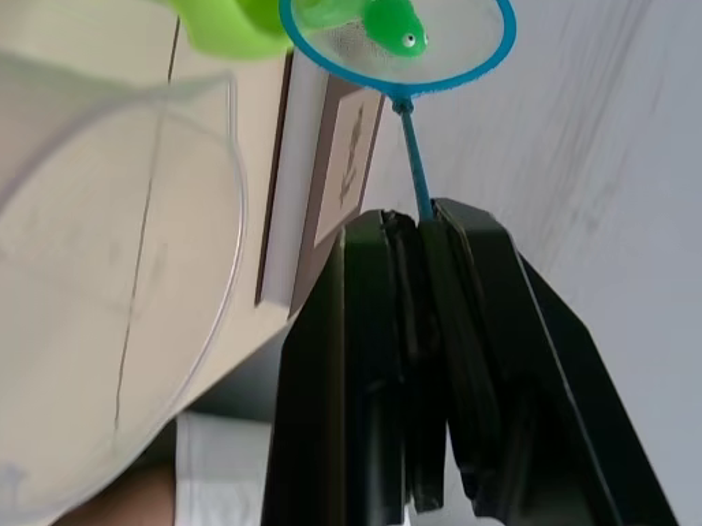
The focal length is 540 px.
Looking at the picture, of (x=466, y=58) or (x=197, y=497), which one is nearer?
(x=466, y=58)

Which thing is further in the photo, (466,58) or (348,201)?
(348,201)

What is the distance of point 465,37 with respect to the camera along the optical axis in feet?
0.568

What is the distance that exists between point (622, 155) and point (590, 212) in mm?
73

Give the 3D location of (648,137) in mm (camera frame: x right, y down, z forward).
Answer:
(329, -139, 573)

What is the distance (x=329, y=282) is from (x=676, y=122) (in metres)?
0.623

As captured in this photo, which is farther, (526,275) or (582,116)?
(582,116)

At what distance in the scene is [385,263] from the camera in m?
0.071

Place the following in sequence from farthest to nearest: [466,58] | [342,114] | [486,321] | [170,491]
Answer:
[170,491] > [342,114] > [466,58] > [486,321]

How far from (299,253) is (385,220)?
413mm

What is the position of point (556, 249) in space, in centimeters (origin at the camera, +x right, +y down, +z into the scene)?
(24.8, -1.7, 63.6)

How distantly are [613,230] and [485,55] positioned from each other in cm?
51.2

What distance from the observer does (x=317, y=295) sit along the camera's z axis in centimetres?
7.1

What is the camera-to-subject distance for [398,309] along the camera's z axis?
0.065 metres

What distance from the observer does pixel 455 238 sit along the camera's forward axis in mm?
73

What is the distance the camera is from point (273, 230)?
18.58 inches

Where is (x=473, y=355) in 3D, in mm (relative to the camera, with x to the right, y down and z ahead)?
(14, 11, 62)

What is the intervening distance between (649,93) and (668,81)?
22mm

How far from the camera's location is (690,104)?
0.549m

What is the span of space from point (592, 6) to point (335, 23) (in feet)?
1.647

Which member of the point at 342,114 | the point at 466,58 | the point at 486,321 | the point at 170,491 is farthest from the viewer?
the point at 170,491

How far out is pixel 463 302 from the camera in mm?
66

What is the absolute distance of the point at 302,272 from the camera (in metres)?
0.508
